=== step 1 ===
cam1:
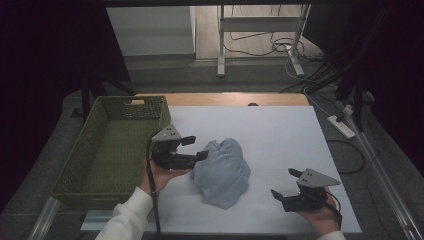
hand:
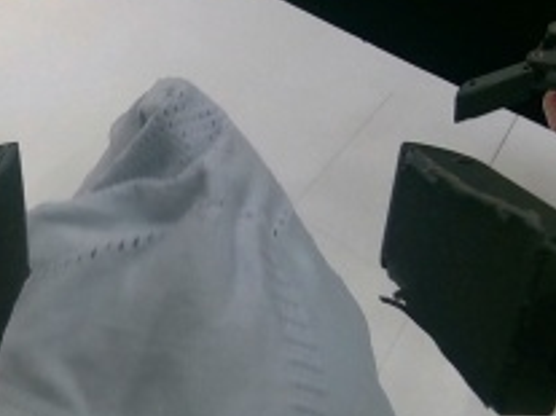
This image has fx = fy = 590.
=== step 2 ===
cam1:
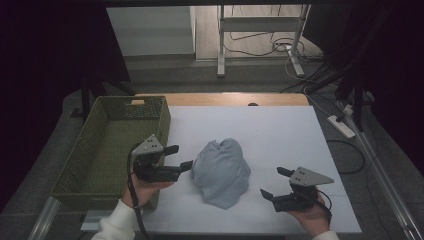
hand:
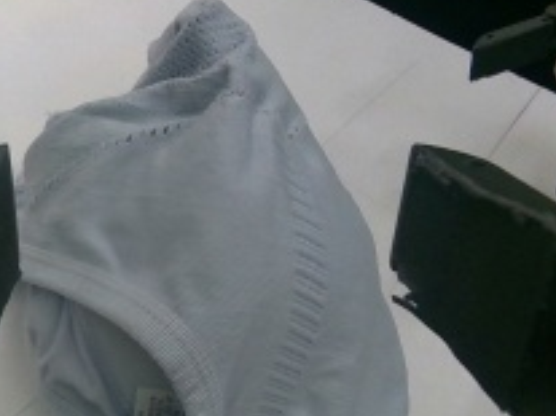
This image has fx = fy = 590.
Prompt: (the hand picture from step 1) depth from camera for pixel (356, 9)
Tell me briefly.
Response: Somewhere near 125.6 centimeters.

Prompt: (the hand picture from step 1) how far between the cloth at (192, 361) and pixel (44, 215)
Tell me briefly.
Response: Close to 7.3 centimeters.

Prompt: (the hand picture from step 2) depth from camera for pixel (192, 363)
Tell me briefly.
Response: Depth: 17.9 centimeters.

